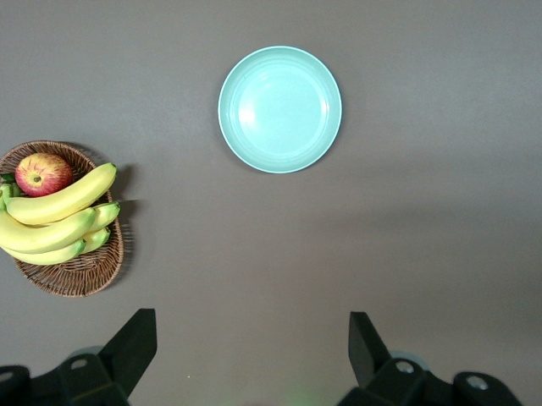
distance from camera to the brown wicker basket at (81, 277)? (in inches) ~23.5 inches.
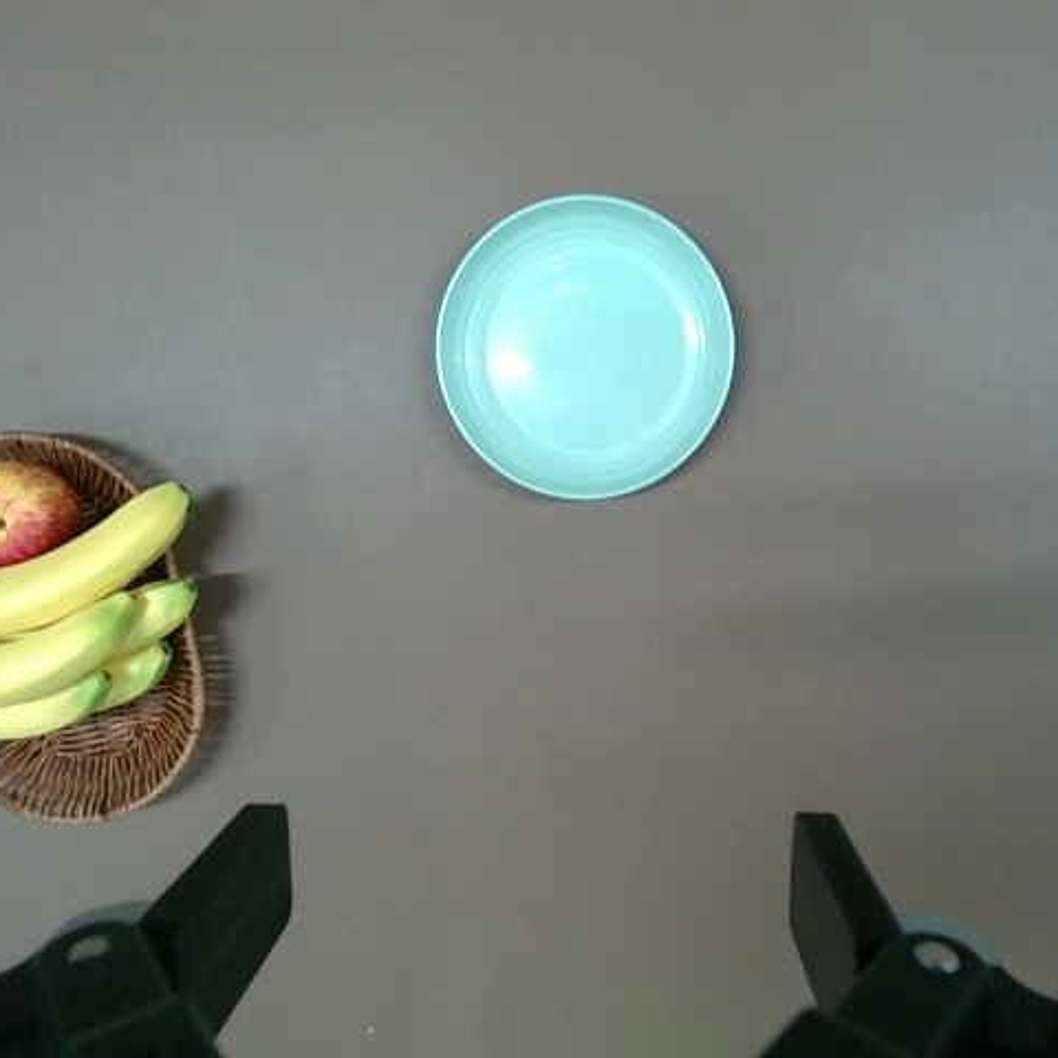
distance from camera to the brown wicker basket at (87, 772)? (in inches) ~24.3 inches.
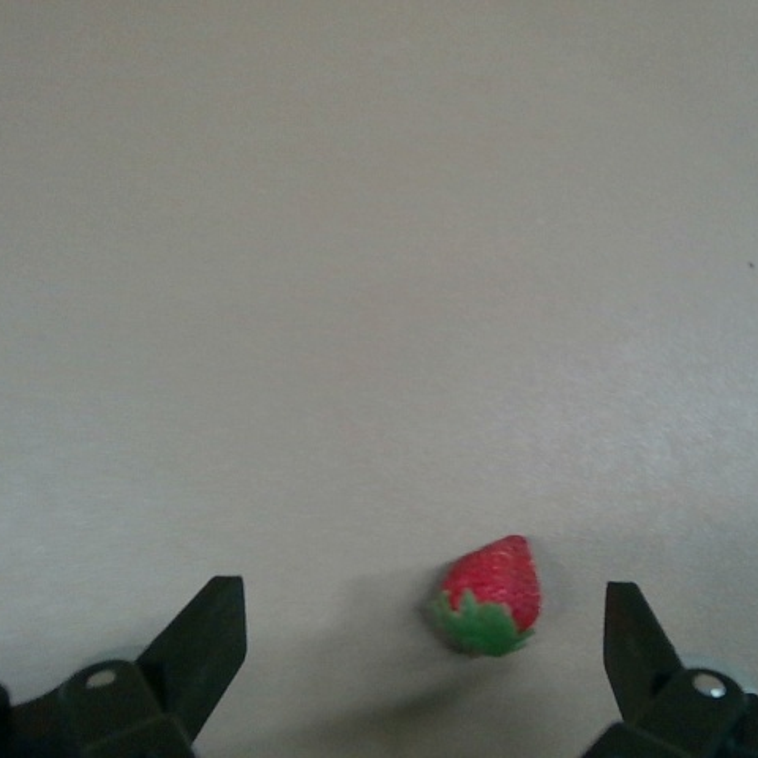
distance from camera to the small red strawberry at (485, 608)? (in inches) ~6.6 inches.
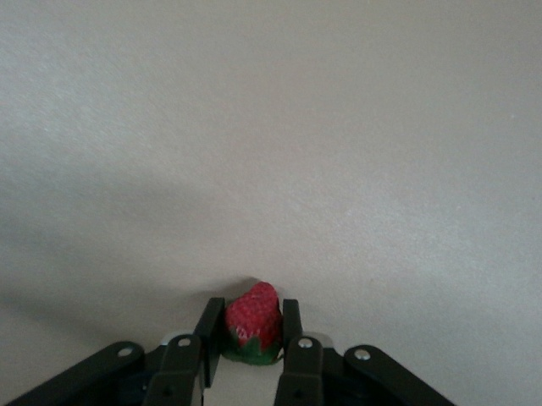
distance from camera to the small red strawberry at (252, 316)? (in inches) ~5.4 inches.
